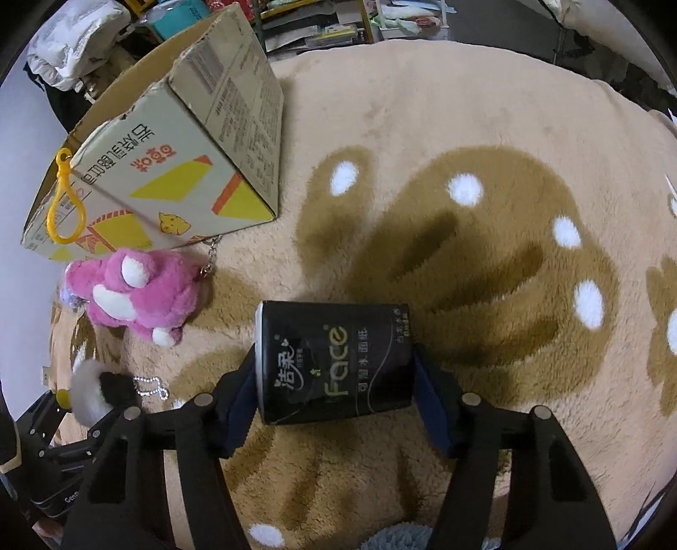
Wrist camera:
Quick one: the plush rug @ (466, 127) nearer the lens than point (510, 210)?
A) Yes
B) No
B
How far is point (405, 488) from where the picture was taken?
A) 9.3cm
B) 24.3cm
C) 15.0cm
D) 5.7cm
A
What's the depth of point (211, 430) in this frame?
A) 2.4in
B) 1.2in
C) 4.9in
A
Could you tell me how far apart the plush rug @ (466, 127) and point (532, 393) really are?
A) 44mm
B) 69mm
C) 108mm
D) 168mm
D
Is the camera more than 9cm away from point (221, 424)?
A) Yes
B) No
B
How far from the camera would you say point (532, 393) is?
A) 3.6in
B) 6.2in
A
